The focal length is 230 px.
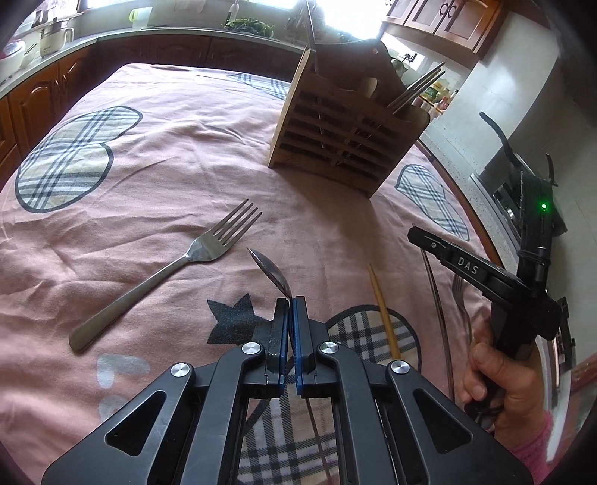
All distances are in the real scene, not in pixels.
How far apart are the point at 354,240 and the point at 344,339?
10.1 cm

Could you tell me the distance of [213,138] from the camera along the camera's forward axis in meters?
0.242

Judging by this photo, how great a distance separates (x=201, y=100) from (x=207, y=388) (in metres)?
0.376

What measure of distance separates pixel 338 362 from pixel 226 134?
0.269m

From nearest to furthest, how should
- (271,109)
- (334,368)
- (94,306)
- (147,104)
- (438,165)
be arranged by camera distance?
(334,368), (94,306), (147,104), (271,109), (438,165)

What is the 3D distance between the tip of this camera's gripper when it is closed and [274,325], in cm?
3.6

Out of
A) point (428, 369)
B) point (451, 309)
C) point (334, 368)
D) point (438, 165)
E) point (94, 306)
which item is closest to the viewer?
point (334, 368)

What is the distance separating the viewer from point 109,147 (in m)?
0.178

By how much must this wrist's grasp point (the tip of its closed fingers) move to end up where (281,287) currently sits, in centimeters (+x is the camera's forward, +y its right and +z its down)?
(3.0, -0.4, -0.5)

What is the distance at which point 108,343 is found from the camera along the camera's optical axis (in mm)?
100

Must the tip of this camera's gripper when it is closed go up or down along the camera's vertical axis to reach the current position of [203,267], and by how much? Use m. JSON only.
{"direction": "up", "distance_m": 0.019}

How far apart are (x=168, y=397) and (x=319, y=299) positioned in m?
0.137

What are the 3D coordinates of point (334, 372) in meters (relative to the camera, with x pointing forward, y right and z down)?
(0.068, 0.016, 0.043)

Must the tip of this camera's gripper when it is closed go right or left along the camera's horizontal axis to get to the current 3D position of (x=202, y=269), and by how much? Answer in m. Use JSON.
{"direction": "left", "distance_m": 0.059}

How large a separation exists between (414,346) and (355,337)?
70 mm

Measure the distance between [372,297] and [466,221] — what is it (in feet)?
1.265

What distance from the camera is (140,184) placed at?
0.554ft

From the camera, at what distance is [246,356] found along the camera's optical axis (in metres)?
0.071

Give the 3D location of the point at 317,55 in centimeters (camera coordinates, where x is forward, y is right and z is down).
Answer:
(18.5, 3.2, -20.4)

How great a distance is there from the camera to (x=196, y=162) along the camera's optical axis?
0.207 meters

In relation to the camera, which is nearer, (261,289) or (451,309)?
(261,289)

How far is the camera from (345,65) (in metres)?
0.193

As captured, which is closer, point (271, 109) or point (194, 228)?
point (194, 228)

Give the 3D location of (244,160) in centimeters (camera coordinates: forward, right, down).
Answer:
(23.9, -4.7, -9.3)

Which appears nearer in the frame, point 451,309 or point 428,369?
point 428,369

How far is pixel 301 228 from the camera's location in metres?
0.208

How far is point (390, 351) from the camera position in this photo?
0.543 feet
